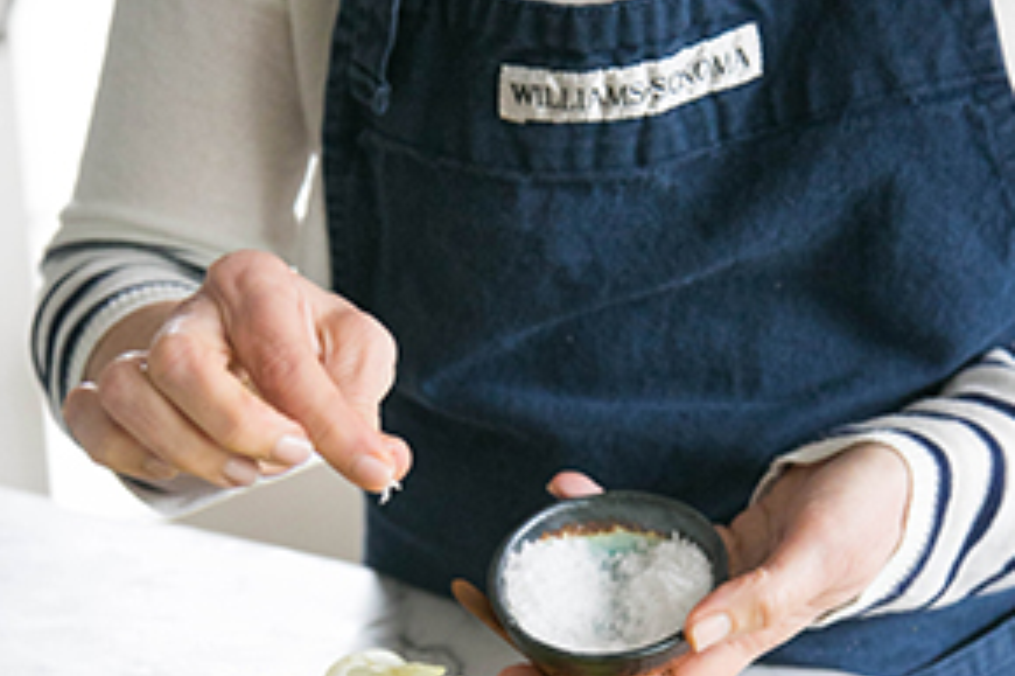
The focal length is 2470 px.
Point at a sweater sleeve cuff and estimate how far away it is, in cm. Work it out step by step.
Location: (915, 513)
Endpoints: (869, 425), (897, 607)
Apparent size = √((897 − 869)² + (607 − 425)²) = 184 px
Actual size ≈ 7.7 cm
Distance = focal length × actual size / apparent size = 2470 × 7.7 / 184 = 103.4 cm
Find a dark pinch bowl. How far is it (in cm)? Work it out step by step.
Location: (603, 520)
Endpoints: (526, 653), (680, 502)
Apparent size = √((680 − 526)² + (653 − 502)²) = 216 px
Actual size ≈ 8.9 cm
Distance = focal length × actual size / apparent size = 2470 × 8.9 / 216 = 101.8 cm
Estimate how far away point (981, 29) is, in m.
1.023
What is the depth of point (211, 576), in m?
1.188
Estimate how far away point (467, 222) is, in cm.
110.1
